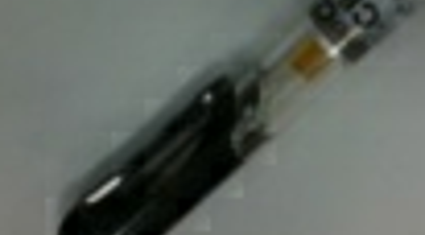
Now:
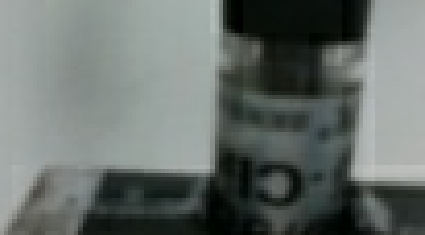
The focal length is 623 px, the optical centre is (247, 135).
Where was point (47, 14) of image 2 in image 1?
out of view
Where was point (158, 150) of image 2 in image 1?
out of view
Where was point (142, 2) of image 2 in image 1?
out of view
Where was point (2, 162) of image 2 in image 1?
out of view
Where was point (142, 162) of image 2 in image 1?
out of view
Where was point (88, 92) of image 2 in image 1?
out of view
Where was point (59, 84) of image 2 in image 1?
out of view
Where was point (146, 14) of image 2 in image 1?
out of view
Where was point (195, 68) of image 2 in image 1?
out of view
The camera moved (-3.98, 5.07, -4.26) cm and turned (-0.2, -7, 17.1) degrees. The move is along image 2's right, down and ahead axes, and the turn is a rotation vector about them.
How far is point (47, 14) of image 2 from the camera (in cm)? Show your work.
Match in image 1: out of view, so can't triangulate
Depth ≈ 17.8 cm
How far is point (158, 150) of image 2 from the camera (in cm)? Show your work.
Match in image 1: out of view, so can't triangulate
Depth ≈ 19.3 cm
